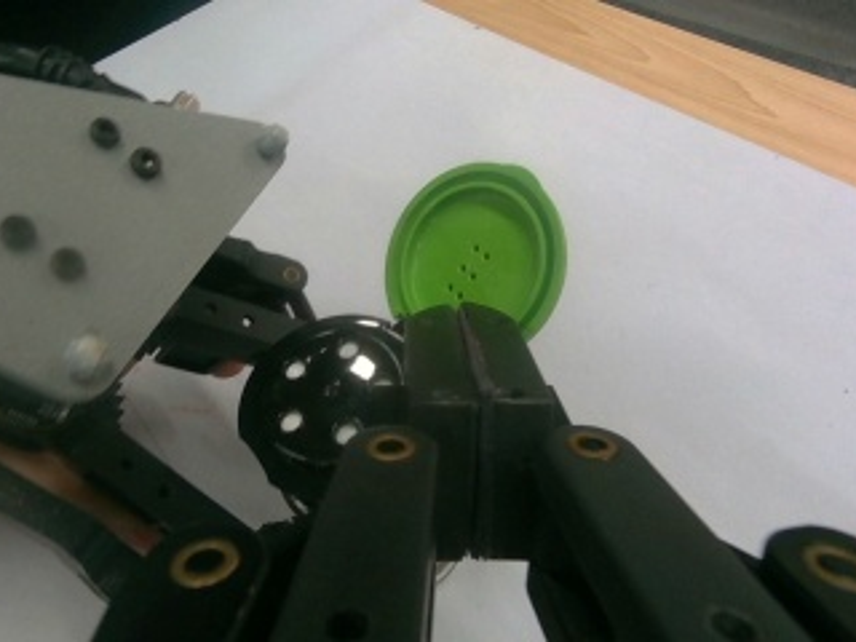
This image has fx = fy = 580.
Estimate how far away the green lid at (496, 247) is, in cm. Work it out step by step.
Actual size ≈ 3.6 cm
Opposite edges: (395, 231), (566, 259)
Size in pixels = √((566 − 395)² + (259 − 231)²) = 173 px
Depth = focal length × actual size / size in pixels = 580 × 3.6 / 173 = 12.1 cm
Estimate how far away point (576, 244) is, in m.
0.262
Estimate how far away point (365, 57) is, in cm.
36.9
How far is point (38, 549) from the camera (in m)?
0.215
